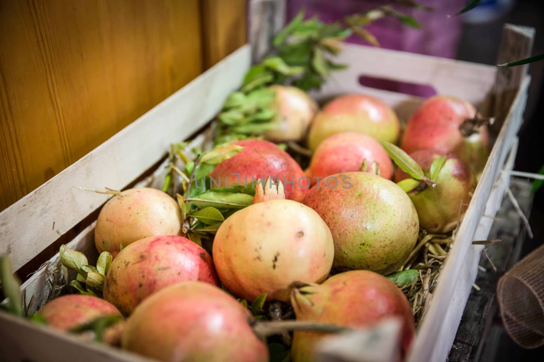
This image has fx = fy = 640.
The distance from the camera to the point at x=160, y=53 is 578 mm.
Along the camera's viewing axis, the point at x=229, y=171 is 520 mm out.
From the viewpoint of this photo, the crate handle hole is 829 mm away.
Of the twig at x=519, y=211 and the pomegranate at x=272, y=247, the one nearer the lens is the pomegranate.
